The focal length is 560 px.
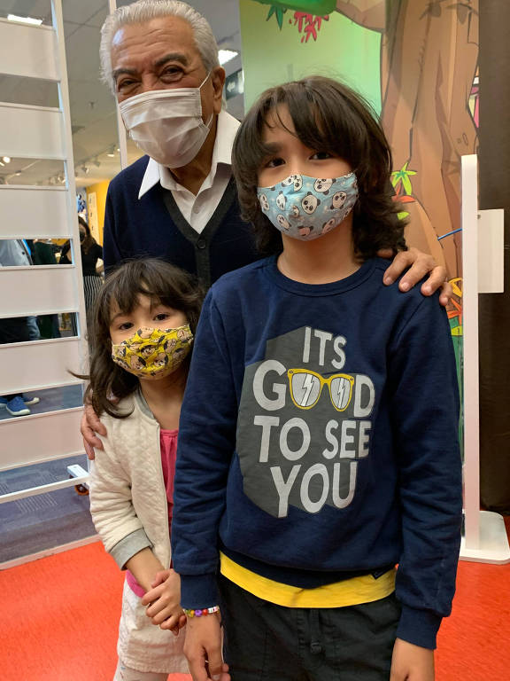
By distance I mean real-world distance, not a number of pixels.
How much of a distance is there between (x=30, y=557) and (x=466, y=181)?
93.1 inches

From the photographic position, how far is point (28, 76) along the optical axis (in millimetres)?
2465

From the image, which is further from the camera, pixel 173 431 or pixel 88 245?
pixel 88 245

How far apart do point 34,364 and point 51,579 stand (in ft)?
3.09

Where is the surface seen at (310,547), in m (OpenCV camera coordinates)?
(0.08, 0.29, 0.79)

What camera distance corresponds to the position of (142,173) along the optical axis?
55.1 inches

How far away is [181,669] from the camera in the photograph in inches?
46.9

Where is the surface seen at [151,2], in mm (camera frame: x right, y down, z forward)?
(-225, -736, 1222)

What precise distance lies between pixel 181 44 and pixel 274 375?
822mm

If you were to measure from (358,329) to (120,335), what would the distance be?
513mm

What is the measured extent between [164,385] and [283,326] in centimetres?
43

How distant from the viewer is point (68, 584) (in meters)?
2.25

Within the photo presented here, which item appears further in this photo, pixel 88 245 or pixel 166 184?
pixel 88 245

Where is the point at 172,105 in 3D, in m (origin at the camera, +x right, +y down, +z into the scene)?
(-0.19, -0.54, 1.28)

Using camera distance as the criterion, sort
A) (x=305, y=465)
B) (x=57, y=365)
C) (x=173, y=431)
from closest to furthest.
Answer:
(x=305, y=465), (x=173, y=431), (x=57, y=365)

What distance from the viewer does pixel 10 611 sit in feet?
6.89

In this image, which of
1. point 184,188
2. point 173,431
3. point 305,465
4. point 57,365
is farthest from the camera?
point 57,365

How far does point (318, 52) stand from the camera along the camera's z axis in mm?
3094

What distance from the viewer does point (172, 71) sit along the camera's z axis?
4.14 ft

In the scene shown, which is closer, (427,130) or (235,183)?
(235,183)

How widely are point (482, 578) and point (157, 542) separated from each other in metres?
1.56

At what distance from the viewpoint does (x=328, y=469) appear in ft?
2.62

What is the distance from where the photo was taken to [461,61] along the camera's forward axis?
262 cm
